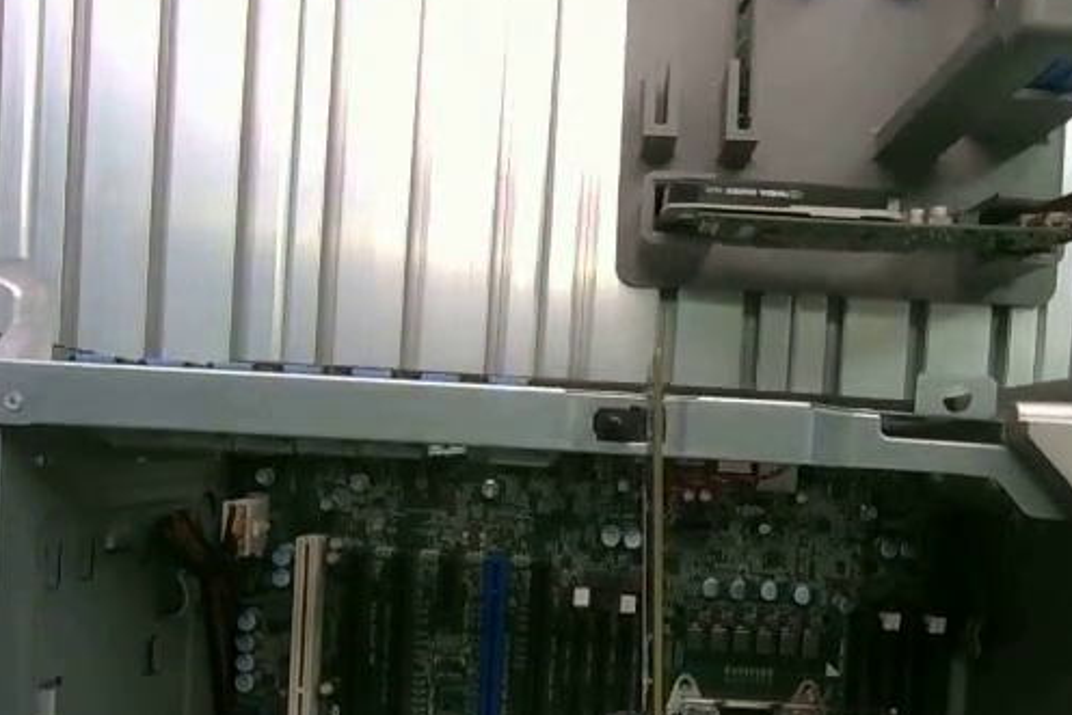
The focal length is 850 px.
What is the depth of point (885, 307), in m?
0.398
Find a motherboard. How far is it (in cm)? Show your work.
Location: (441, 636)
Opposite edges: (234, 666), (943, 621)
Span in pixels = √((943 − 234)² + (666 − 621)²) = 710 px
Actual span ≈ 31.3 cm
Depth = focal length × actual span / span in pixels = 850 × 31.3 / 710 = 37.5 cm
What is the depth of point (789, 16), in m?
0.383
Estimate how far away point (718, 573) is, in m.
0.385
